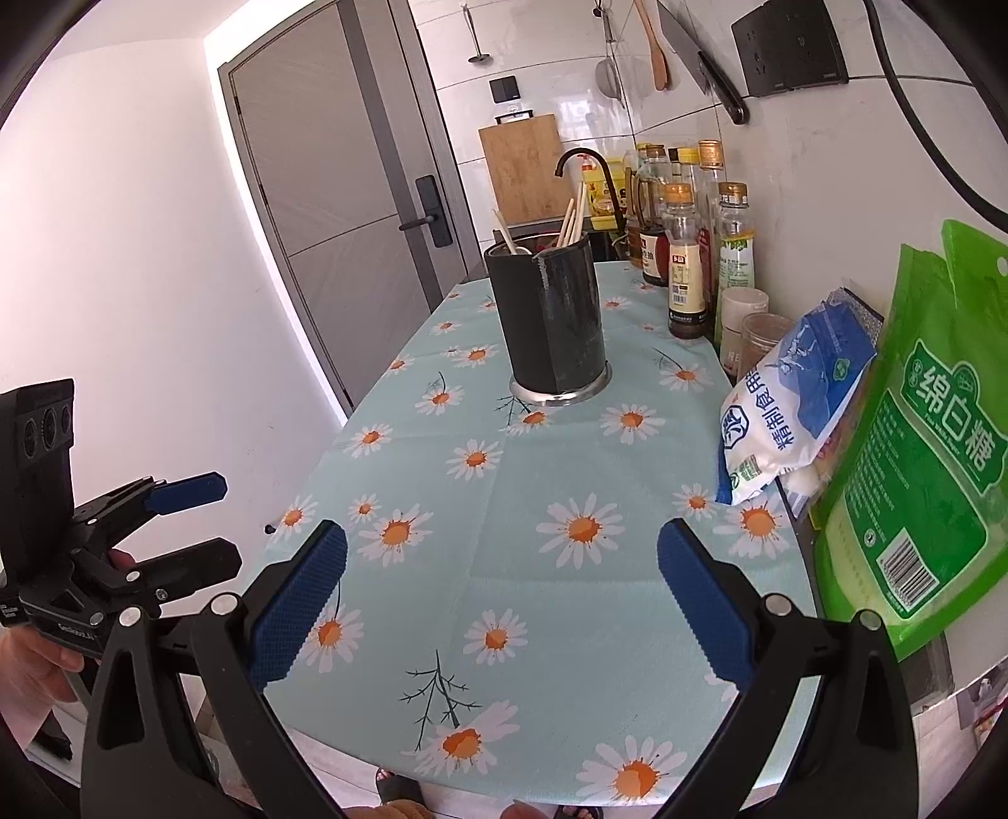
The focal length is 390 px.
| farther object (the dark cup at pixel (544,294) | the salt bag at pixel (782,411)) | the dark cup |
